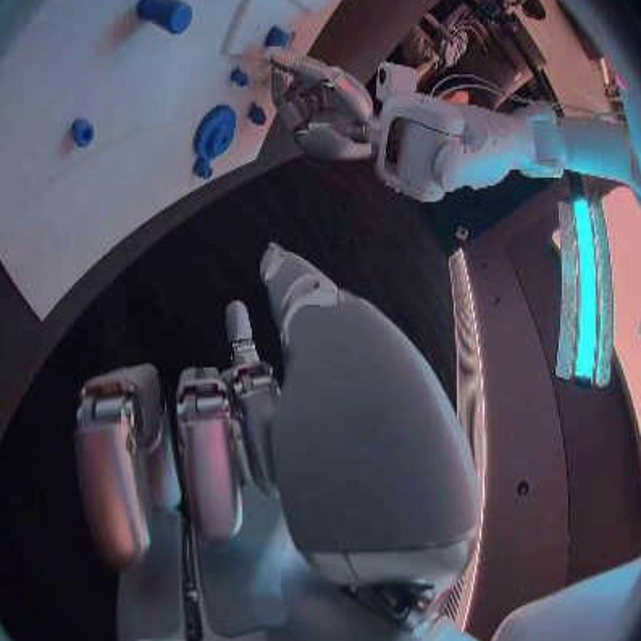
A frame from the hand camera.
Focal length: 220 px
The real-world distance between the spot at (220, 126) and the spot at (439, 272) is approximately 90.8 in.
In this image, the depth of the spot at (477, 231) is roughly 88.0 in.
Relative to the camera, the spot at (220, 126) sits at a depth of 7.9 in.
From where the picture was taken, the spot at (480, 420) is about 47.9 in away.
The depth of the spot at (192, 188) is 10.0 in.
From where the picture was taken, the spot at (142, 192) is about 6.7 in away.
